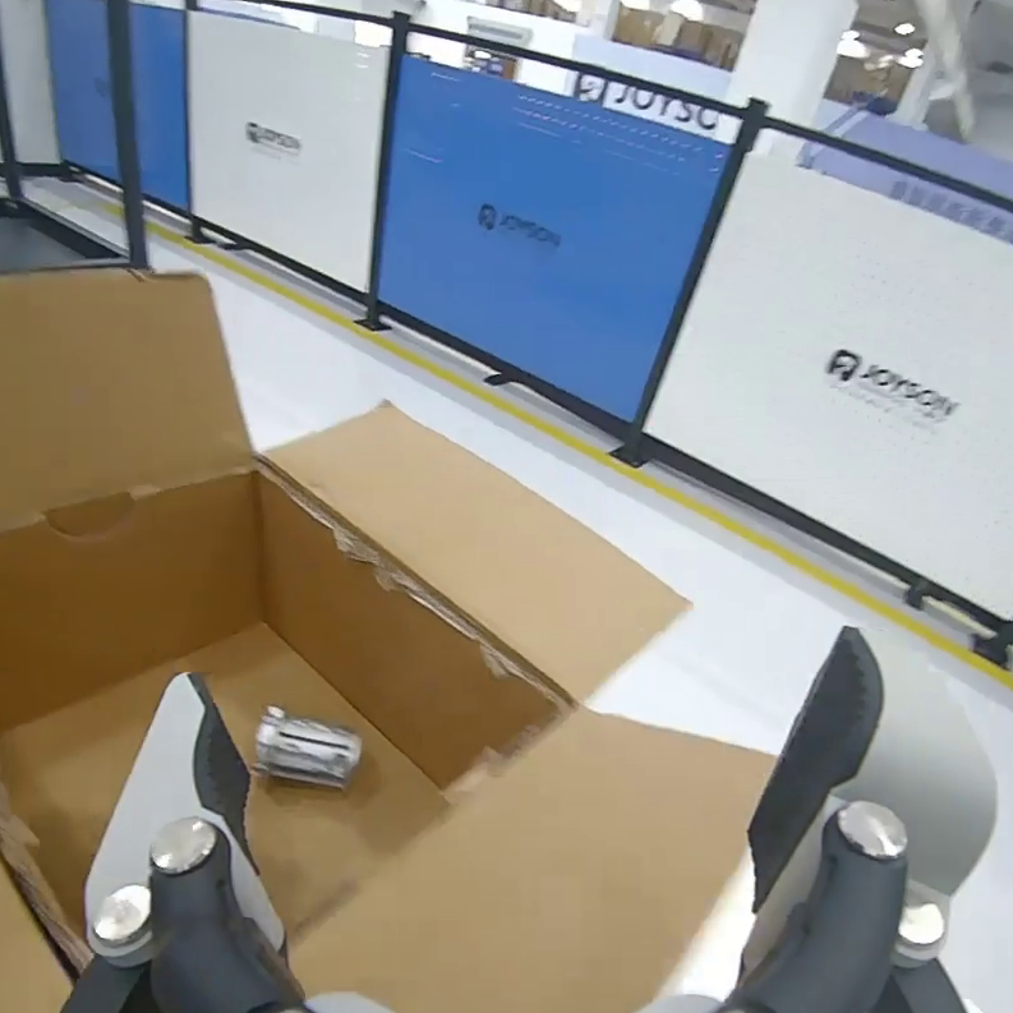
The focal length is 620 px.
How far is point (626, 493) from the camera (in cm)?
217.6
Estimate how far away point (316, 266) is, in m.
2.75
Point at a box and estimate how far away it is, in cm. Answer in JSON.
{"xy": [64, 575], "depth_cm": 37.9}
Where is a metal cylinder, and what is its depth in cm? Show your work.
Pixel: (308, 746)
Edges: (254, 737), (357, 768)
Size in pixels = √((357 - 254)² + (768 - 737)²) = 108 px
Real size ≈ 6.8 cm
Depth = focal length × real size / size in pixels = 620 × 6.8 / 108 = 39.0 cm
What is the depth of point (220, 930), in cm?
7.1
